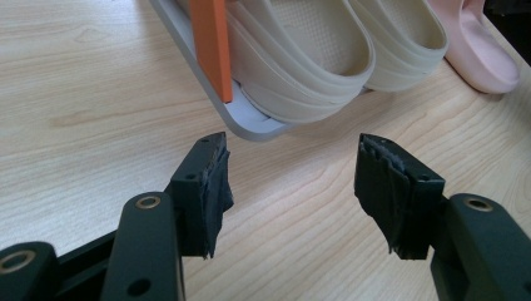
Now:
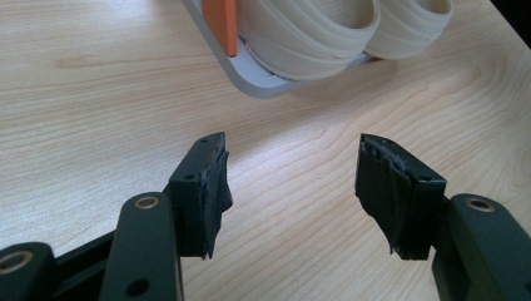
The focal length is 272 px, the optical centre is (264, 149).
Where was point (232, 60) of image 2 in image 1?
[227, 106]
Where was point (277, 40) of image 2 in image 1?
[272, 88]
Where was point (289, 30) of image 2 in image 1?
[284, 79]
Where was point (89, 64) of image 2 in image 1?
[84, 120]
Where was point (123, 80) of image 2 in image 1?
[118, 135]
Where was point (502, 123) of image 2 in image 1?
[503, 145]
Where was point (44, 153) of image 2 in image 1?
[38, 221]
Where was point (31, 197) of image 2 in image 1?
hidden
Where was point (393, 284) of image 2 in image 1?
out of view
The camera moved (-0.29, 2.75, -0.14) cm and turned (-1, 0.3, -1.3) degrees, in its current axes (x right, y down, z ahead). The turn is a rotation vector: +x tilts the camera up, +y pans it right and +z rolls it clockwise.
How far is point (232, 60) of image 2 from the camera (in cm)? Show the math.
In image 1: (227, 106)
Lens distortion: small
Without the rotation = (227, 106) rotated by (1, -0.3, 1.3) degrees = (226, 100)
Shift in y = 100 - 60 = 40 px
Pixels from centre = 100 - 149 = -49 px
Depth = (focal length * move down - pixels from centre * move ahead) / shift = (272 * 2.75 - (-49) * (-0.14)) / 40 = (748 - 6.86) / 40 = 741.14 / 40 = 18.5 cm
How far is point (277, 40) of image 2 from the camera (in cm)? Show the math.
In image 1: (272, 88)
Lens distortion: small
Without the rotation = (272, 88) rotated by (1, -0.3, 1.3) degrees = (272, 83)
Shift in y = 83 - 40 = 43 px
Pixels from centre = 83 - 149 = -66 px
Depth = (focal length * move down - pixels from centre * move ahead) / shift = (272 * 2.75 - (-66) * (-0.14)) / 43 = (748 - 9.24) / 43 = 738.76 / 43 = 17.2 cm
